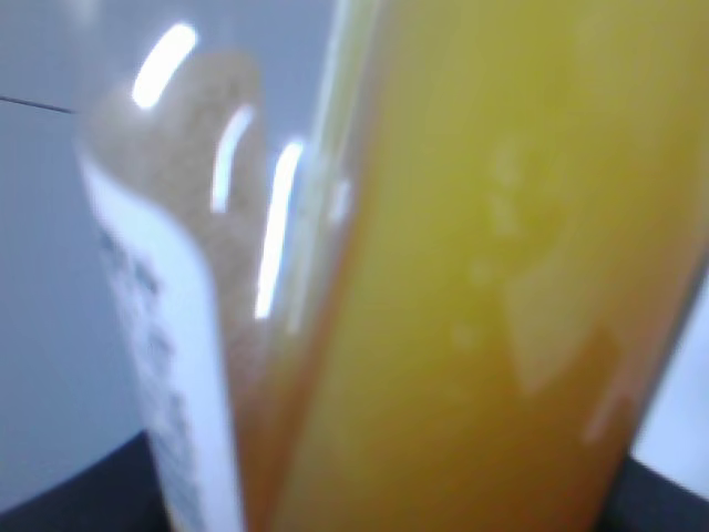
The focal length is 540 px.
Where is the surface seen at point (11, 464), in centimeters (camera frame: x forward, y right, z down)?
(33.3, -21.0, 13.1)

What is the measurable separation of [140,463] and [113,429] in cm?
31.2

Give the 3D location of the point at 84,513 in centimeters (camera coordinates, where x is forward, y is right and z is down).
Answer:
(6.4, -3.2, 3.1)

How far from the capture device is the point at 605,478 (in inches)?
2.88

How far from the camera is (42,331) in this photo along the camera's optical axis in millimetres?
355

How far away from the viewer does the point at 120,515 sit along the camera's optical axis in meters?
0.063

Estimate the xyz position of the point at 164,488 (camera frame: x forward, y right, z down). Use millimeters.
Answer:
(71, -25, 31)

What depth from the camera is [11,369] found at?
352 millimetres

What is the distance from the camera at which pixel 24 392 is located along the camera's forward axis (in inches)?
13.76

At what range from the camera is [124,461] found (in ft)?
0.252

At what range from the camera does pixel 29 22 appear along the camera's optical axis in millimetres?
320

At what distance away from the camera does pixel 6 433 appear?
1.115ft

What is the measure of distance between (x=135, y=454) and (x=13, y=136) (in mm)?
324

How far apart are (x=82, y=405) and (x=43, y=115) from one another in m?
0.182

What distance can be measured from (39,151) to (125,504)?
0.331m

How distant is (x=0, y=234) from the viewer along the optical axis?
343mm

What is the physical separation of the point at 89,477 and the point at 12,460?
329mm
